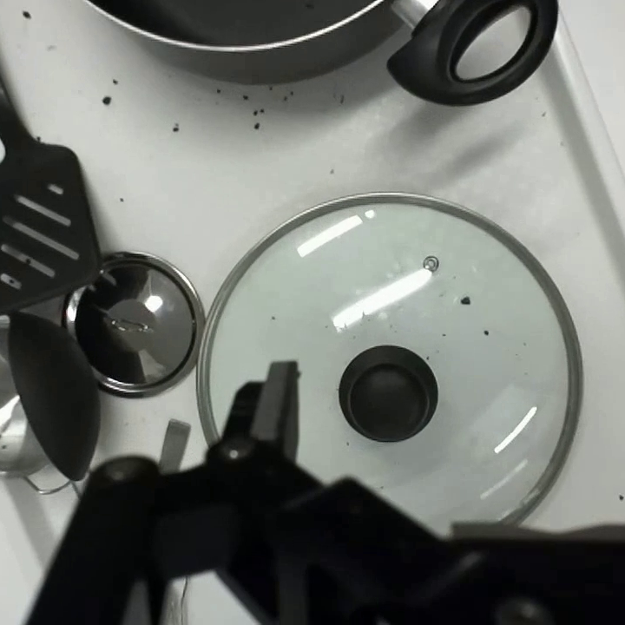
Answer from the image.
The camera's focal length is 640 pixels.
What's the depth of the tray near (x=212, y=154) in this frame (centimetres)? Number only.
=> 43.3
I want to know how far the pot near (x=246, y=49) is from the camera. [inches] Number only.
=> 13.2
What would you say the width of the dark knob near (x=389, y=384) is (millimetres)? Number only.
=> 59
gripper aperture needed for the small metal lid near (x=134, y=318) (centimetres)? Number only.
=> 9.1
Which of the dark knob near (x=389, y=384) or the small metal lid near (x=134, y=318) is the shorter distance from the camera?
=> dark knob
